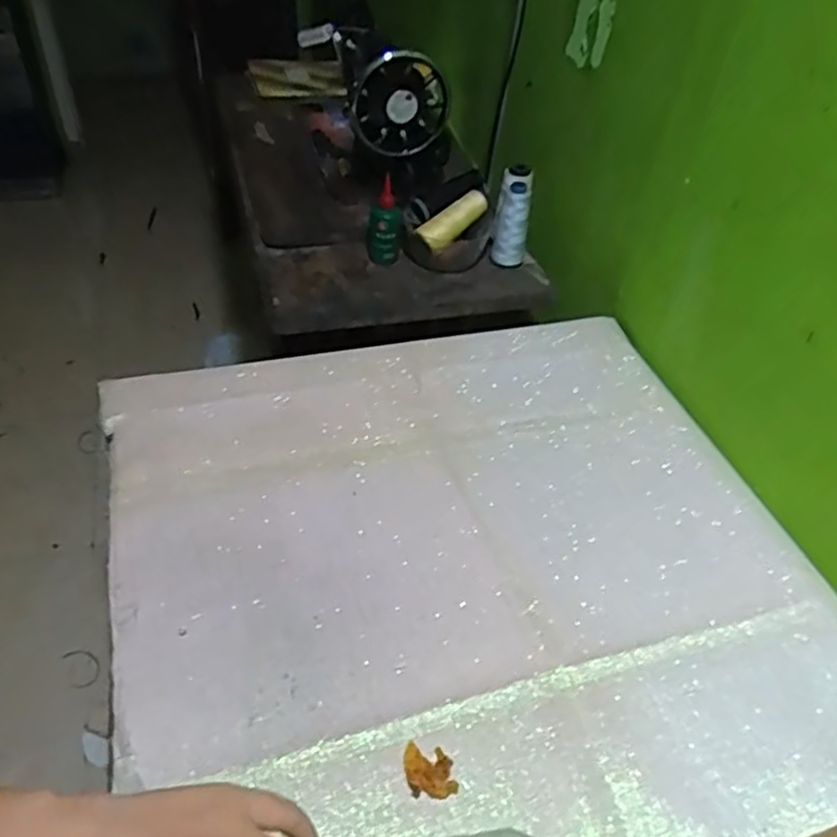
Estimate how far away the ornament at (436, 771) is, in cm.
49.7
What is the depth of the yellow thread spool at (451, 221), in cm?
96.1
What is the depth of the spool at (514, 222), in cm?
97.8
